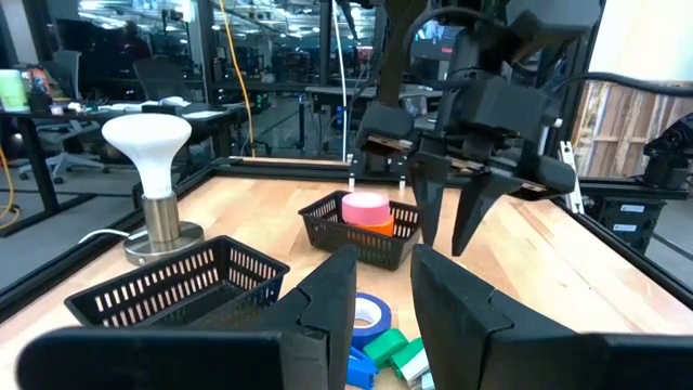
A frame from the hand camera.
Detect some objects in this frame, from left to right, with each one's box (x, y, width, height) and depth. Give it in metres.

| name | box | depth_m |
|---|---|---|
| black office chair | [19, 50, 90, 134] | 2.481 |
| black plastic basket | [65, 236, 224, 93] | 0.401 |
| black desk | [80, 79, 236, 20] | 3.229 |
| white light bulb lamp | [102, 114, 102, 151] | 0.399 |
| black office chair | [134, 57, 58, 45] | 2.438 |
| black plastic basket | [299, 191, 121, 80] | 0.461 |
| pink cup | [342, 192, 48, 33] | 0.441 |
| blue plastic clamp | [346, 347, 32, 43] | 0.279 |
| blue tape roll | [351, 292, 41, 58] | 0.349 |
| orange cup | [354, 216, 40, 20] | 0.453 |
| green plastic block | [363, 328, 44, 41] | 0.297 |
| green plastic block | [391, 338, 32, 39] | 0.293 |
| black storage bin | [585, 197, 81, 56] | 0.745 |

